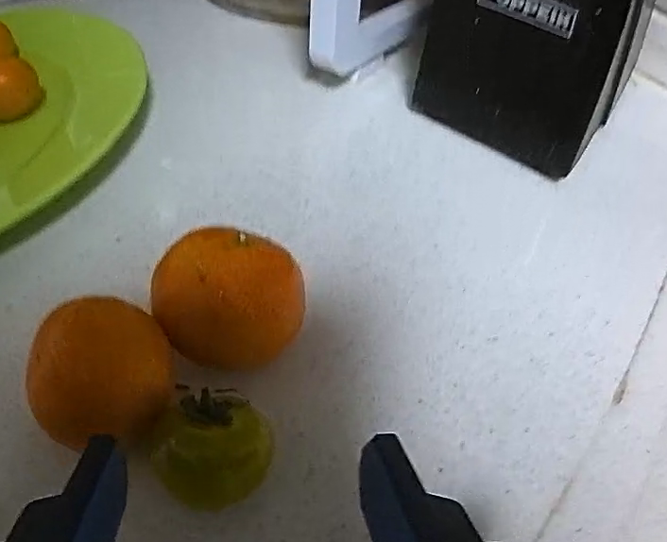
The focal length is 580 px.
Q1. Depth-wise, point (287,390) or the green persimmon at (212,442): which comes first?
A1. the green persimmon at (212,442)

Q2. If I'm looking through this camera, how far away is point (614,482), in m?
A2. ~0.15m

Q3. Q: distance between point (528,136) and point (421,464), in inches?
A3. ~6in

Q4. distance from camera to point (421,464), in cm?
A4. ~15cm

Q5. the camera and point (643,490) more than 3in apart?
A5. yes

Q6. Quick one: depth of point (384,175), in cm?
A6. ~23cm

